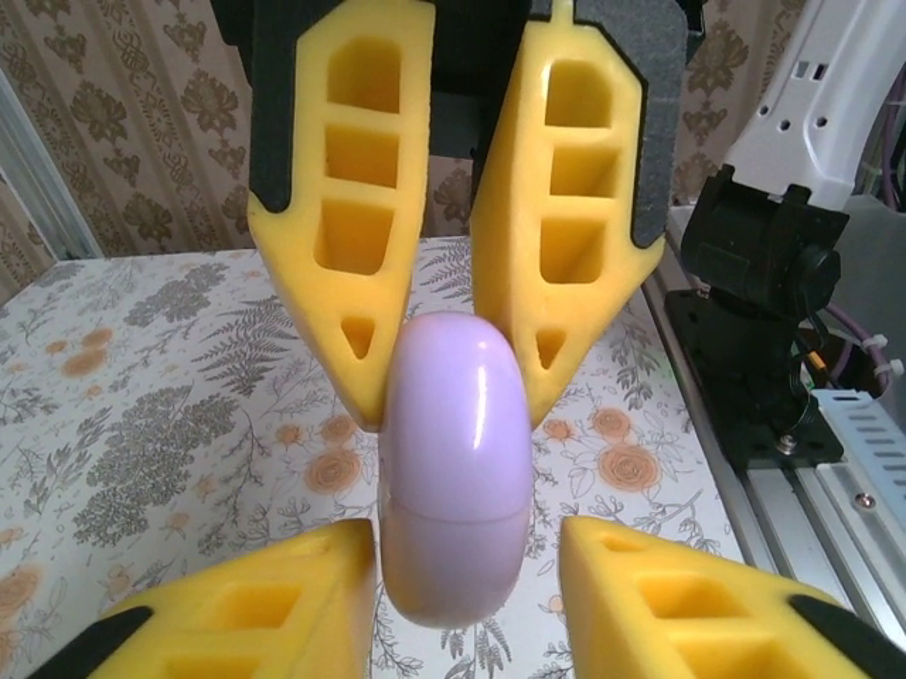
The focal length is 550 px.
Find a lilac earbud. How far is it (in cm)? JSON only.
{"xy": [455, 446], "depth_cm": 6.8}
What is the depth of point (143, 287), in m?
0.628
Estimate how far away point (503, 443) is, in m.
0.070
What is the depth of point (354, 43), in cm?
8.1
